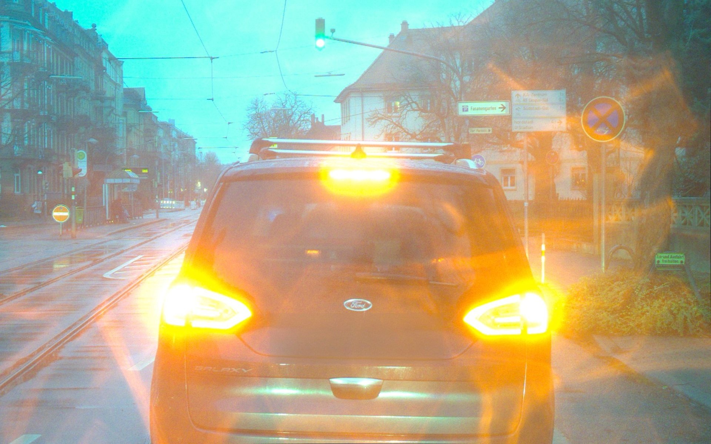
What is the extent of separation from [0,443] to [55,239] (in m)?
39.7

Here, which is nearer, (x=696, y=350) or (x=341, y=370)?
(x=341, y=370)

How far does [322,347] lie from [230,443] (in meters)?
0.53

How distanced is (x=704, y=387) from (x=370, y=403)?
654 cm

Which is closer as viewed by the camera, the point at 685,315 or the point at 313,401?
the point at 313,401

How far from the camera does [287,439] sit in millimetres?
5168

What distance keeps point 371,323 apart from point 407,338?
0.18 meters

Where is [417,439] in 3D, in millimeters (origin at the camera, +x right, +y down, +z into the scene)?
(258, 886, 5087)

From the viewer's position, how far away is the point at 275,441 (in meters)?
5.16

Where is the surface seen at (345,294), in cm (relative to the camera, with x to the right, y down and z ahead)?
(-3, 31, 518)

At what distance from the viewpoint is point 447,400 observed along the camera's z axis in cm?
513

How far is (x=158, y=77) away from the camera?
4721cm

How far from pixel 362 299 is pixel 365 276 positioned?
0.10 metres

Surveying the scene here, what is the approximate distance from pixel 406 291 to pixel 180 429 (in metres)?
1.07

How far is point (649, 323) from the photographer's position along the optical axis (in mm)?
14242

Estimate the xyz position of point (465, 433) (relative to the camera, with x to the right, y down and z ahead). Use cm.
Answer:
(45, 87, 511)

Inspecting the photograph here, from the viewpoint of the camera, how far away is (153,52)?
1853 inches

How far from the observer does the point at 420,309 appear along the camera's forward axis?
17.0 ft

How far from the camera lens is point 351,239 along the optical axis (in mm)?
5141

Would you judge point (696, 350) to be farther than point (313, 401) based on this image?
Yes

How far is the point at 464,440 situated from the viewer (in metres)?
5.10
